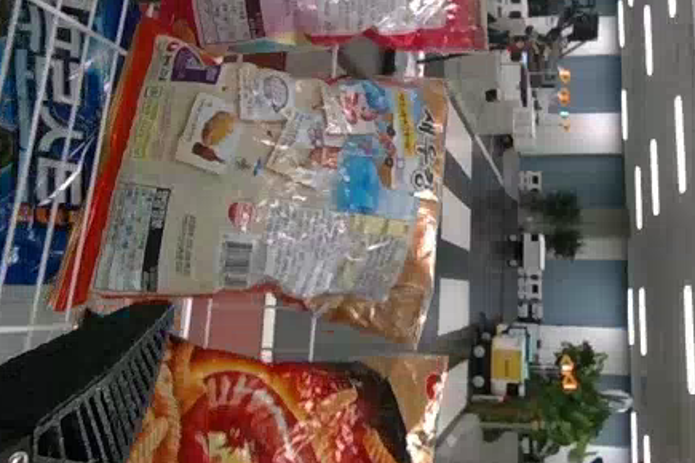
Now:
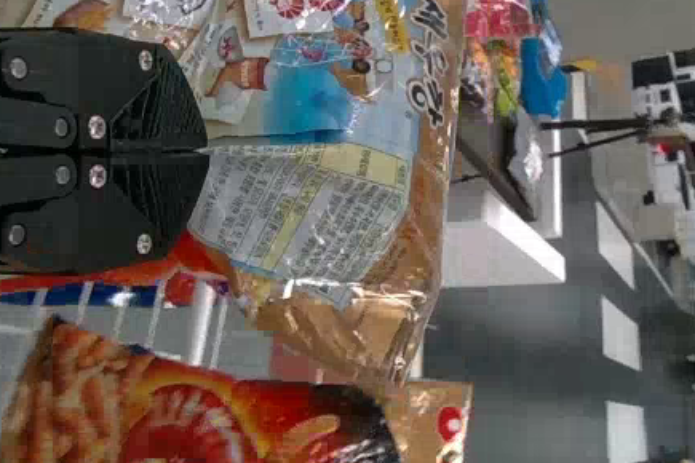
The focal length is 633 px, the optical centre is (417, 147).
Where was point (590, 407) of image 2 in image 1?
hidden
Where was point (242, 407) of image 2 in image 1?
[280, 387]
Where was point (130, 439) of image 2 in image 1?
[189, 417]
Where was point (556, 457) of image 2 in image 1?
hidden
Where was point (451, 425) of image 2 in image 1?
[435, 387]
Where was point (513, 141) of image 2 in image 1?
[392, 58]
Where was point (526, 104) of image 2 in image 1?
hidden
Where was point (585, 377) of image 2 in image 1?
hidden
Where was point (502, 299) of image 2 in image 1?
hidden
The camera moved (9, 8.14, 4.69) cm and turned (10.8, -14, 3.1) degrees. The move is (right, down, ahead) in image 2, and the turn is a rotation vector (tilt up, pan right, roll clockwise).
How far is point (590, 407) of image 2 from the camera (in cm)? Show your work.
Same point in image 1: hidden, so can't triangulate
Estimated depth ≈ 470.0 cm
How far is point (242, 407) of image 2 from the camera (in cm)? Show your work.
Same point in image 1: (280, 387)
Lens distortion: small
With the camera's turn undone = (280, 387) rotated by (-10.8, 14, -3.1) degrees = (449, 533)
Shift in x = 449 - 242 = 207 px
Pixels from centre = 449 - 417 = 32 px
Depth = (focal length * move right - pixels from centre * move ahead) / shift = (633 * 9 - 32 * 4.69) / 207 = (5697 - 150.08) / 207 = 5546.92 / 207 = 26.8 cm
